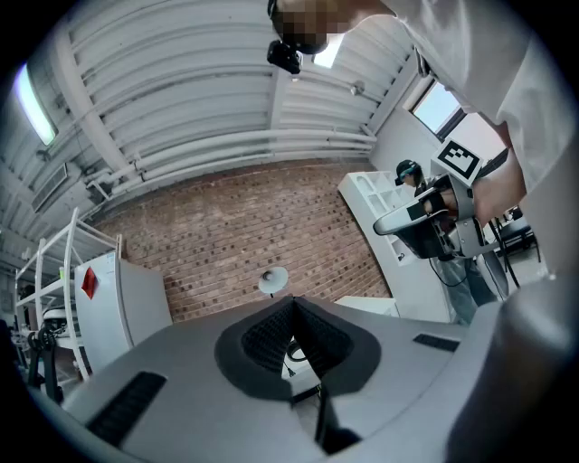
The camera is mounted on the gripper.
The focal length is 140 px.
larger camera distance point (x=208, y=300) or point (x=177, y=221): Point (x=177, y=221).
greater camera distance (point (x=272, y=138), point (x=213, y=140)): Point (x=272, y=138).
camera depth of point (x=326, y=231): 1.499 meters.
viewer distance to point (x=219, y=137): 1.099 meters.
